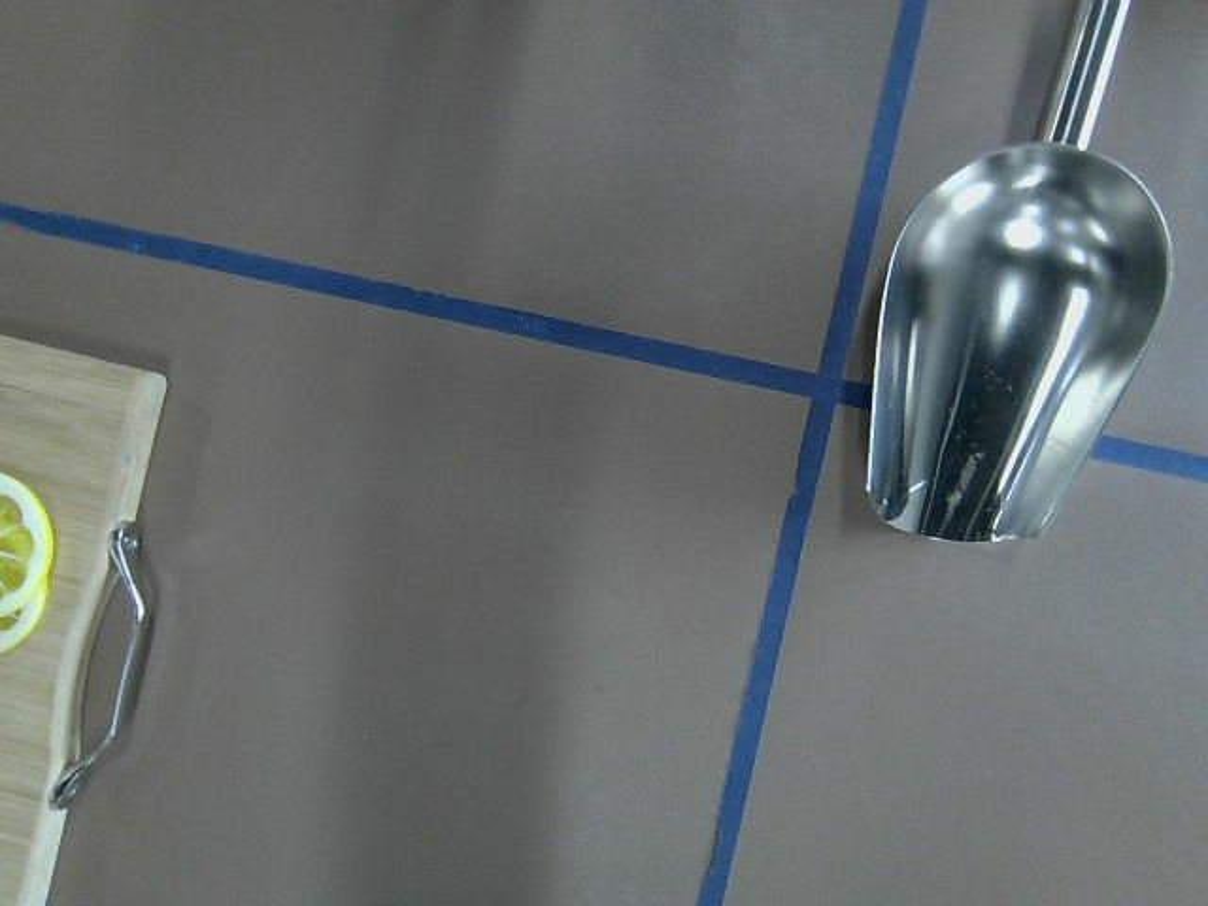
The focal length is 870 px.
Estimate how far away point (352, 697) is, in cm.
35.7
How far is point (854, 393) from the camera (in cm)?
34.9
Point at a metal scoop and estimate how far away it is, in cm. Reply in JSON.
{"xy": [1010, 340], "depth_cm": 31.7}
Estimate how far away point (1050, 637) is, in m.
0.347
